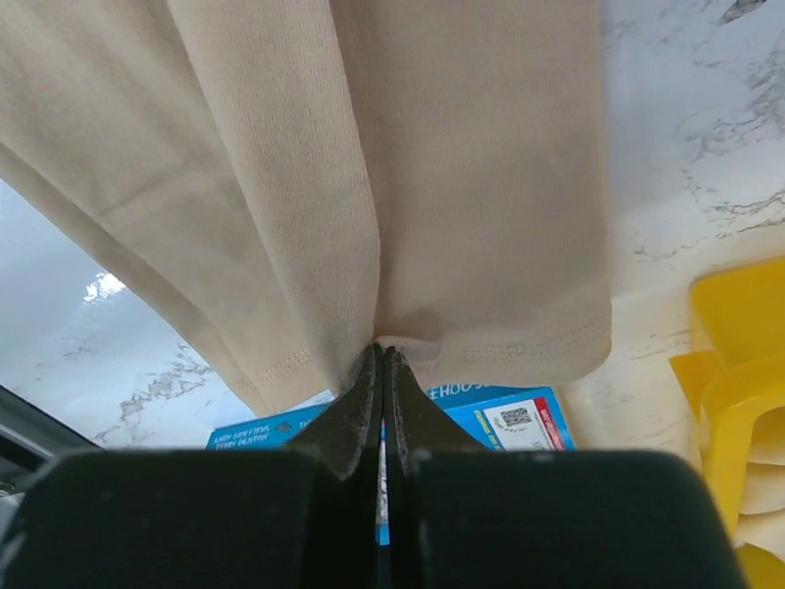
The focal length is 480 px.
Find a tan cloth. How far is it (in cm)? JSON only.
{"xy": [317, 178], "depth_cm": 14.1}
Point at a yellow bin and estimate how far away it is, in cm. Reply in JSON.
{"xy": [731, 374], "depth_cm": 14.6}
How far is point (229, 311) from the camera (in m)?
0.21
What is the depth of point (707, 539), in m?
0.03
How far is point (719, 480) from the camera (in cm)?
17.5
